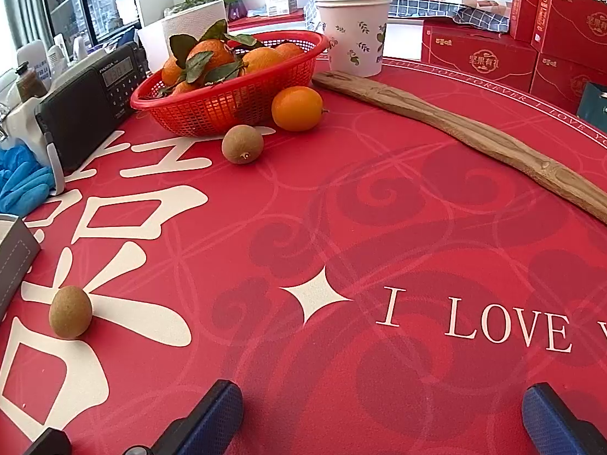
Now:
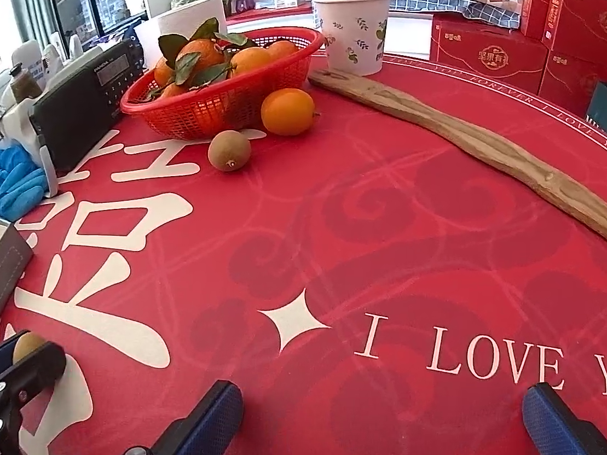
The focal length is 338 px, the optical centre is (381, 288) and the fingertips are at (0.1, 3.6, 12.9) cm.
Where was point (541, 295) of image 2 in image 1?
[545, 270]
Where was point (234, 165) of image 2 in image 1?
[248, 157]
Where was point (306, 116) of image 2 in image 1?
[316, 112]
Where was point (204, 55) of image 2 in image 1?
[216, 54]
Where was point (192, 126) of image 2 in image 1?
[203, 122]
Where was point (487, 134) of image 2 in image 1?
[487, 129]
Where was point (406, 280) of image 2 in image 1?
[420, 256]
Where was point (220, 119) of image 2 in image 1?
[231, 115]
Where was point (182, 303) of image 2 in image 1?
[202, 285]
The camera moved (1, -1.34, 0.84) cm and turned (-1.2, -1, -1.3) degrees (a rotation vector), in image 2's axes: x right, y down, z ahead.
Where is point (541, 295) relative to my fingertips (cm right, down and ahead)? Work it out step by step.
Match in image 1: (545, 270)
Lens distortion: too large to triangulate
Estimated depth ≈ 13.8 cm
Right of the camera ≈ 7.1 cm
Down from the camera ≈ 0.3 cm
Offset = (right, down, depth) - fingertips = (7.1, 0.3, 13.8) - (0.1, 3.6, 12.9) = (7.0, -3.3, 0.9) cm
Between the fingers? no
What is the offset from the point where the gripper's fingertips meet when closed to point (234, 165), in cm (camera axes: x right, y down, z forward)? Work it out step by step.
Match in image 1: (248, 157)
Lens distortion: too large to triangulate
Estimated depth ≈ 17.6 cm
Right of the camera ≈ -8.7 cm
Down from the camera ≈ -7.2 cm
Offset = (right, down, depth) - fingertips = (-8.7, -7.2, 17.6) - (0.1, 3.6, 12.9) = (-8.8, -10.8, 4.7) cm
Between the fingers? no
